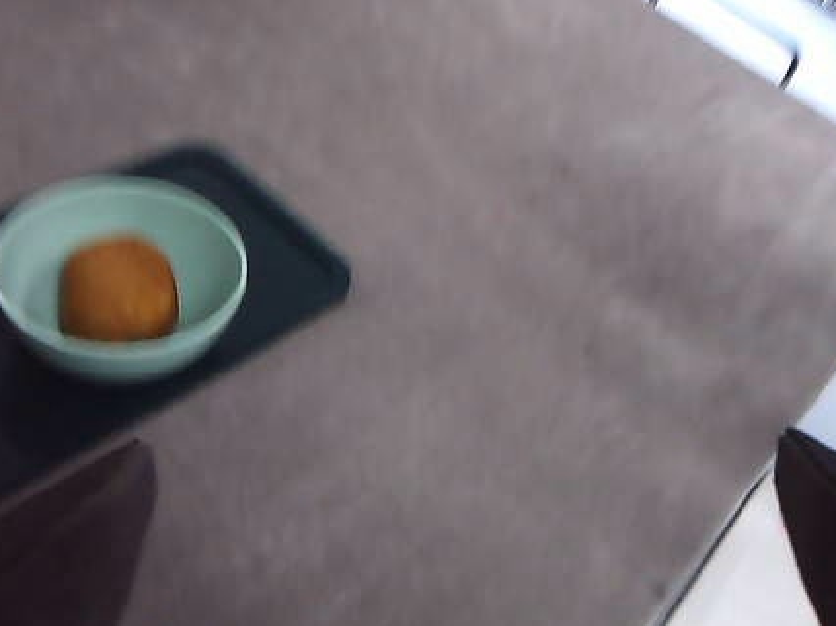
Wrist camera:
Operator: How far are you from the teal bowl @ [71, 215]? Measure from the fingertips.
Robot: 16.5 in
